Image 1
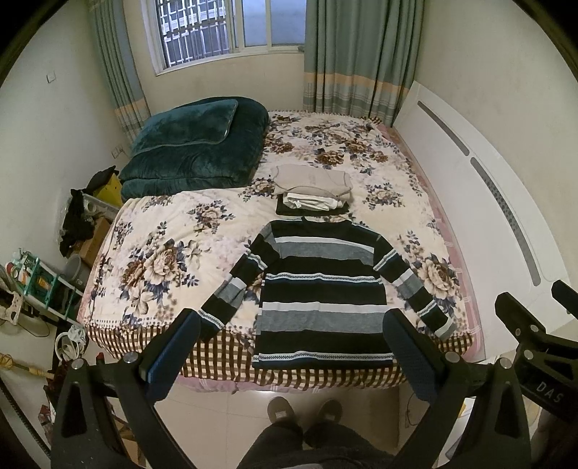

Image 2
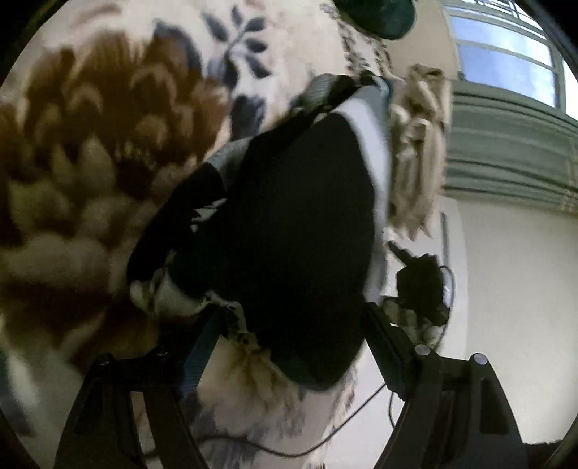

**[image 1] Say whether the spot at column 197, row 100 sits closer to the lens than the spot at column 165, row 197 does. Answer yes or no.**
No

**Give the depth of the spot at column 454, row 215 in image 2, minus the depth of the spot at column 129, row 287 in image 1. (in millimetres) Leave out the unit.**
429

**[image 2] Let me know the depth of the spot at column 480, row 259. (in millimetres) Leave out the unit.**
915

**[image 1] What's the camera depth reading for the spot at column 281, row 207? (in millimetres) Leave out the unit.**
916

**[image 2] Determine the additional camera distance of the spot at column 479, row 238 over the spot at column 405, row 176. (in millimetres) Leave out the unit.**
704

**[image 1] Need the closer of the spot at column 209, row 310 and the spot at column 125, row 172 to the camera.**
spot at column 209, row 310

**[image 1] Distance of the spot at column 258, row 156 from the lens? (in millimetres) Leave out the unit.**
1078

